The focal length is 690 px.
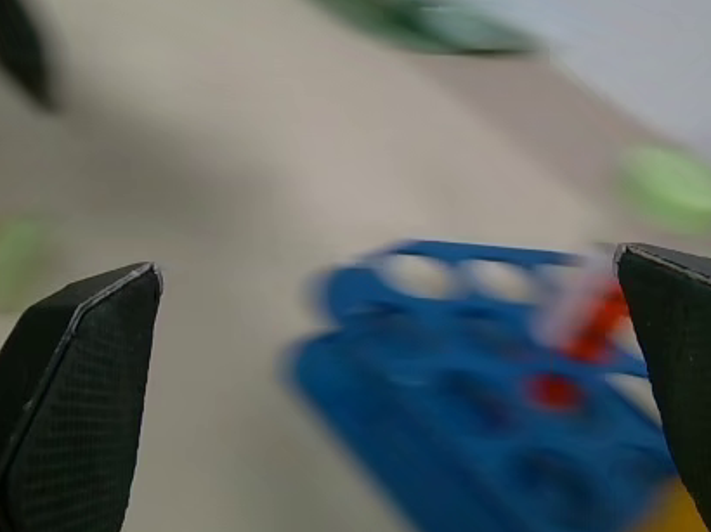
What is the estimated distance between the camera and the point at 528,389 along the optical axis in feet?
0.777

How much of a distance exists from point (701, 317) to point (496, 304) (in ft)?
0.599

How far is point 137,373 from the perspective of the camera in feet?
0.296

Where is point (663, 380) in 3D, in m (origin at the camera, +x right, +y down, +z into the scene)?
(0.040, 0.015, 0.092)

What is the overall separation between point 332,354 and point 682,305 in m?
0.173

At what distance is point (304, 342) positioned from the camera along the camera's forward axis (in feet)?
0.906

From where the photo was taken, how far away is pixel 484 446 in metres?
0.209

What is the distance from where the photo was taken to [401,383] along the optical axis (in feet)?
0.726

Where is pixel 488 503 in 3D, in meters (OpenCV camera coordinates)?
(0.038, 0.068, 0.199)

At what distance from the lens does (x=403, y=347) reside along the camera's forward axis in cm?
23.5

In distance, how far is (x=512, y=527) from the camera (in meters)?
0.196

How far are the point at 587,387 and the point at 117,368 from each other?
20.0 cm

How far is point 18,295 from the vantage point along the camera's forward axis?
9.53 inches

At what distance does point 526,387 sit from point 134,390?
0.568 feet

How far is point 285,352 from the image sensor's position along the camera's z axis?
0.269 metres

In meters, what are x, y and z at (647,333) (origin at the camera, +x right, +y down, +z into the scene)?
(0.040, 0.009, 0.097)
